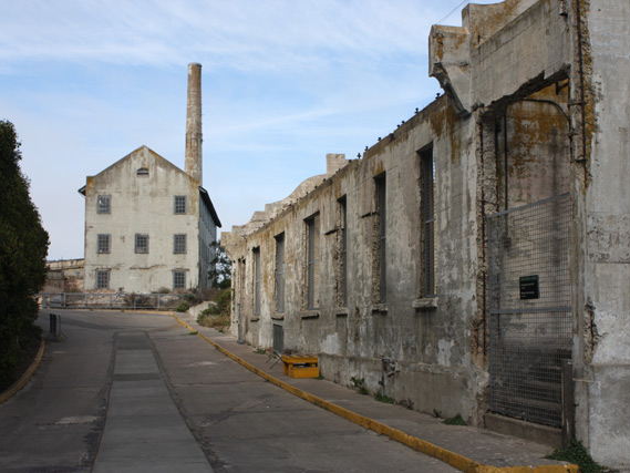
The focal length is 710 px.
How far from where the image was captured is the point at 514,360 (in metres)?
9.60

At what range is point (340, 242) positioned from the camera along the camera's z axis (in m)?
16.8

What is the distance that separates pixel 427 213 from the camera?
12.4 m

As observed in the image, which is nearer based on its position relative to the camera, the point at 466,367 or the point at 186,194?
the point at 466,367

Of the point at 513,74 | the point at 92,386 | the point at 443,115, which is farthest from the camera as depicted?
the point at 92,386

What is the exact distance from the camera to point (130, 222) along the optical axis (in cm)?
5080

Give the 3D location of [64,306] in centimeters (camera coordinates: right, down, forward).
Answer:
(-1712, 477, 4882)

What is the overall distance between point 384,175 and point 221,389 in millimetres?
6390

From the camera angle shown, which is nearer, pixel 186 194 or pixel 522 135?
pixel 522 135

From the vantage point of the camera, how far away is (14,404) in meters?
14.8

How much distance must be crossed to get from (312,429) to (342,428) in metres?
0.48

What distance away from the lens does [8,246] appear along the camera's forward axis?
14016mm

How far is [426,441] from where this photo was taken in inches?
355

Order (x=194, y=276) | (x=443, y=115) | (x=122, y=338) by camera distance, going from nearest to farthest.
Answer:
(x=443, y=115) → (x=122, y=338) → (x=194, y=276)

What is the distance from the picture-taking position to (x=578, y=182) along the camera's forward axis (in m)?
8.12

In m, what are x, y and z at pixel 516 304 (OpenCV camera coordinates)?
(2.91, 0.98, 10.29)

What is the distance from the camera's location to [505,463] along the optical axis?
7.55m

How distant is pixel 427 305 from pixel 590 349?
13.3 ft

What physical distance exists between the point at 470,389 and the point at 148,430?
16.6 feet

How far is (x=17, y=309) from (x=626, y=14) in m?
12.4

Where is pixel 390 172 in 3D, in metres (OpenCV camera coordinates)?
(1.44, -1.23, 13.64)

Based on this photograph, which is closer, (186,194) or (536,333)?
(536,333)

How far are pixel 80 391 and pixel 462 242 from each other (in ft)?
34.1
